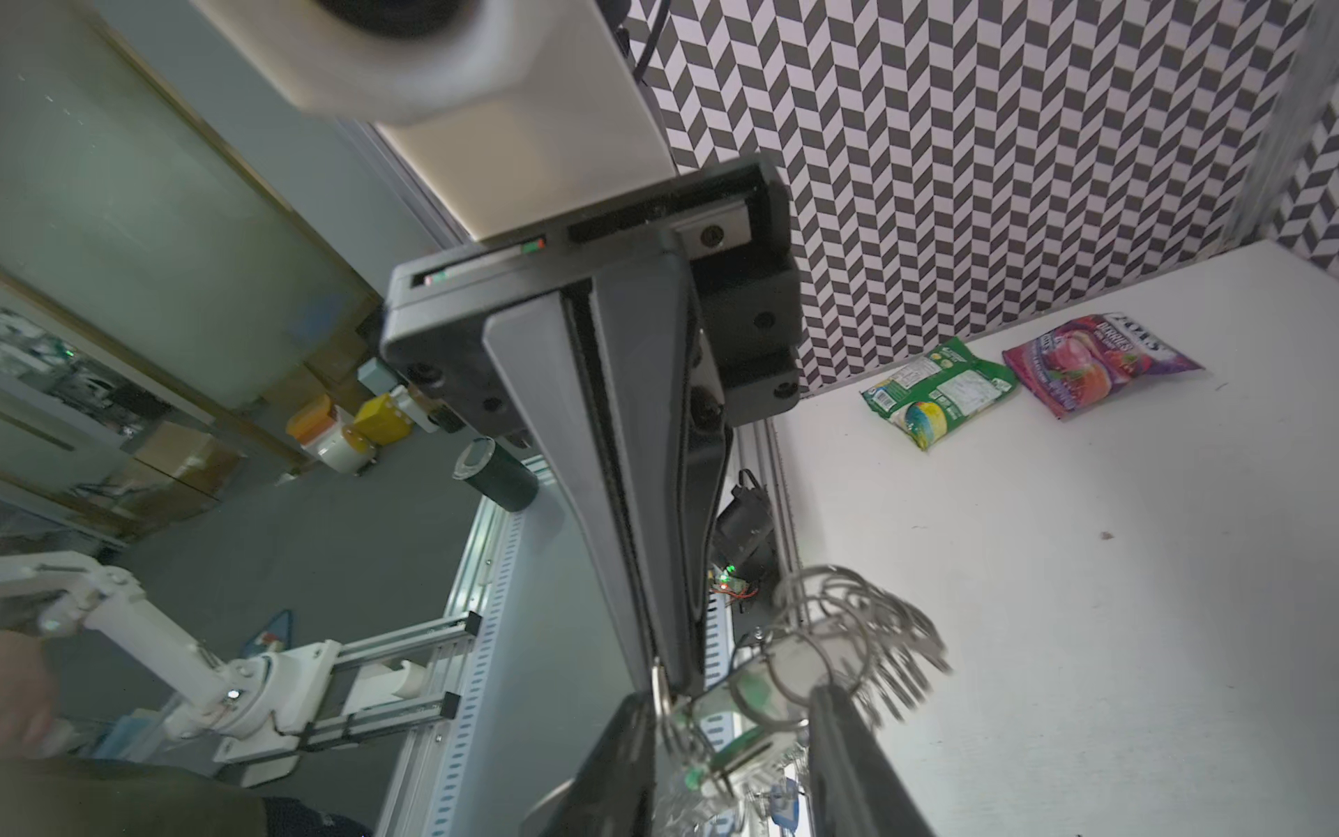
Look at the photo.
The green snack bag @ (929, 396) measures 150 mm across.
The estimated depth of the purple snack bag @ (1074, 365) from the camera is 581 mm.
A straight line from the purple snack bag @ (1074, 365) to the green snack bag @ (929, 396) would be 165 mm long.
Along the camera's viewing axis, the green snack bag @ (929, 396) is 642 mm out.
